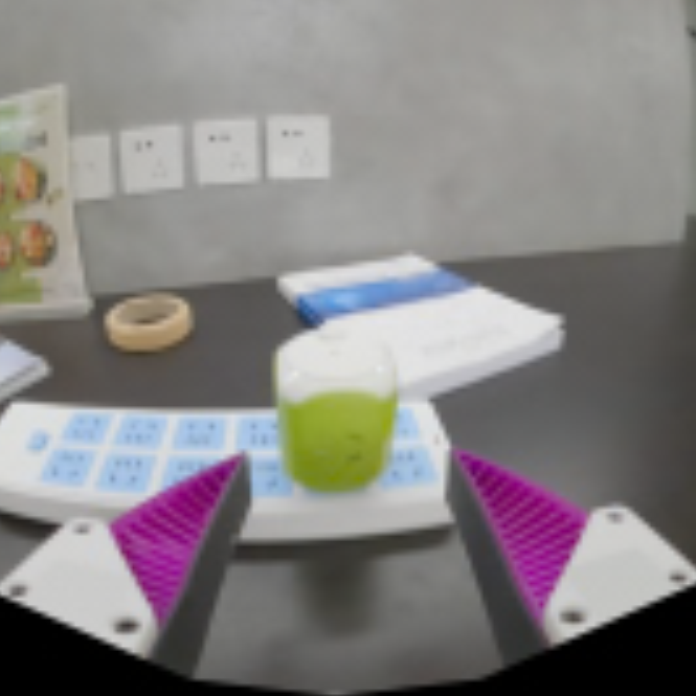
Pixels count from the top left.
Prompt: checking depth order, point x=588, y=248 or point x=311, y=13 nearer the camera?
Response: point x=311, y=13

Prompt: So how far away from us is point x=316, y=274 in this picture? (Unit: m) Round it. Number only.
Response: 0.62

Prompt: what is distance of point x=421, y=342 to the camera
(Unit: m) Round it. Number only.
Response: 0.44

Prompt: How far apart, point to point, are point x=39, y=368 and point x=238, y=159? (Unit: m) Round it. Number only.
Response: 0.37

Prompt: Is point x=238, y=159 less than 1.1 m from the camera?
Response: Yes

